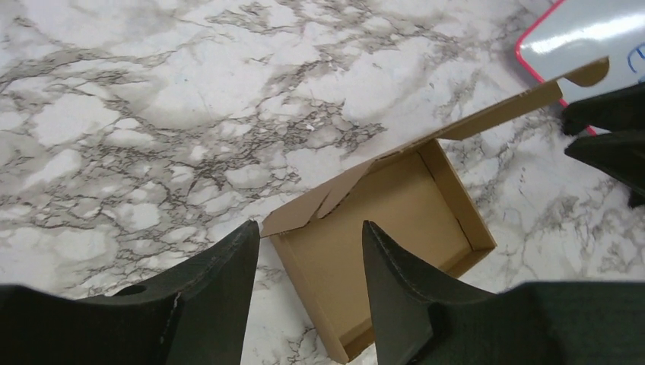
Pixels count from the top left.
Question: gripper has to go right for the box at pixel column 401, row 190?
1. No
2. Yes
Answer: 2. Yes

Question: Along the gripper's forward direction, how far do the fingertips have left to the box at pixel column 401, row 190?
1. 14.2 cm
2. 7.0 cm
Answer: 1. 14.2 cm

